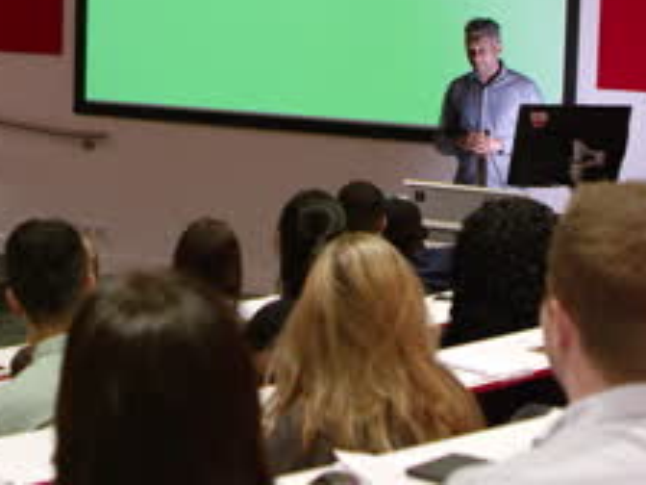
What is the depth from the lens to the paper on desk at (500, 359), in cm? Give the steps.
Edges: (446, 365), (541, 353)
Real size parallel to the image plane ≈ 24.2 cm
Apparent size = √((541 - 446)² + (365 - 353)²) = 96 px
Focal length ≈ 1780 px
Distance = focal length × real size / apparent size = 1780 × 24.2 / 96 = 448.7 cm
